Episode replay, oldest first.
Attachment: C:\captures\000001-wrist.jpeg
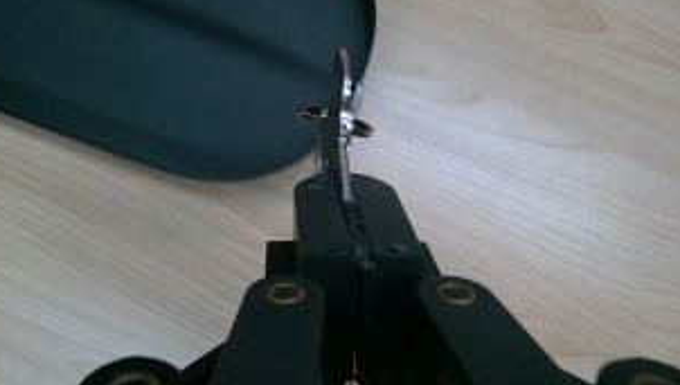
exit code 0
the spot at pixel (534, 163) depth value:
10.6 in
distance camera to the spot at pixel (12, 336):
9.9 in
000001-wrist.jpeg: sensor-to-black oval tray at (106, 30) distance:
10.0 in
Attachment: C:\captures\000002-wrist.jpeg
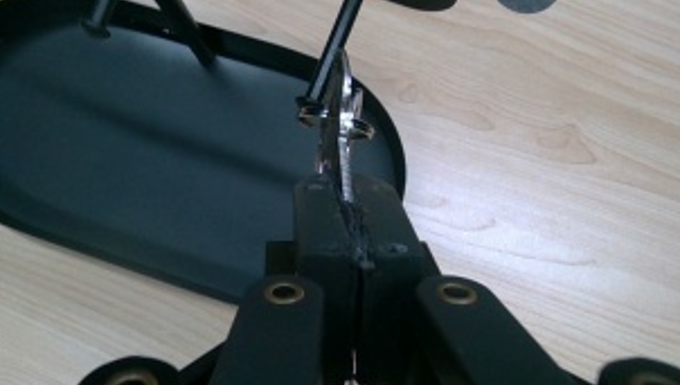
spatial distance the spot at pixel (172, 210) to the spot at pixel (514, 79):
9.3 in
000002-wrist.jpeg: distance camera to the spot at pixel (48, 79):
12.2 in
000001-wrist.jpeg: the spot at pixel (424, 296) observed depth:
2.9 in
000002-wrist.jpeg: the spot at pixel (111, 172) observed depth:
12.0 in
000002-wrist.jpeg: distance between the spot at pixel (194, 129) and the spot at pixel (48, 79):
4.2 in
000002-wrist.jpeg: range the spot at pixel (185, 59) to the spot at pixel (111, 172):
3.5 in
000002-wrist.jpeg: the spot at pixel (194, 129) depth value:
12.2 in
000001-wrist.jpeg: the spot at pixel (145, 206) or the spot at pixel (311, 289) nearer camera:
the spot at pixel (311, 289)
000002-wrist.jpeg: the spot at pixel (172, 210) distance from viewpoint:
12.0 in
